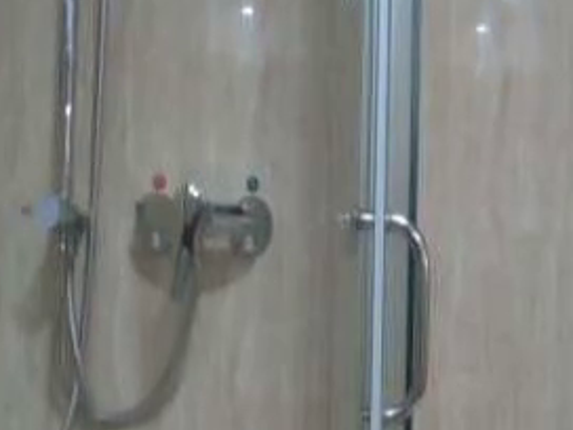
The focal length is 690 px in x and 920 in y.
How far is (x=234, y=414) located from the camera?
3.380 ft

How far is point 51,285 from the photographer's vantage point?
105.1 centimetres

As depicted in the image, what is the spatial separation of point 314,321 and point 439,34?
1.258 feet

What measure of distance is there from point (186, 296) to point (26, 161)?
28.0 cm

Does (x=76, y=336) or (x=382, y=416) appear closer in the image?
(x=382, y=416)

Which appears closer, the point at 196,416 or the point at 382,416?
the point at 382,416

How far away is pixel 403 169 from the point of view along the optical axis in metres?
0.683

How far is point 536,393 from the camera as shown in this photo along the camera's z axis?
3.379 ft

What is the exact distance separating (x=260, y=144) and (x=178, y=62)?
0.512 ft

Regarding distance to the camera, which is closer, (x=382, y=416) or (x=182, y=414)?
(x=382, y=416)

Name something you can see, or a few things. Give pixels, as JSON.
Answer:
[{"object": "glass door handle", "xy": [424, 310]}]

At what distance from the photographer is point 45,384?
1038mm

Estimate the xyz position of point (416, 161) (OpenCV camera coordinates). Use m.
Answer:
(0.134, -0.042, 0.698)

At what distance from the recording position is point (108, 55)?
1.085 metres

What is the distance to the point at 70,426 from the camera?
1032 millimetres

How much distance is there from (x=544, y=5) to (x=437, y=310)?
0.409 m

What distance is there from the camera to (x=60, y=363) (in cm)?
104.0

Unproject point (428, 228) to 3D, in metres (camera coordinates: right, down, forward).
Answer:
(0.222, 0.015, 1.048)
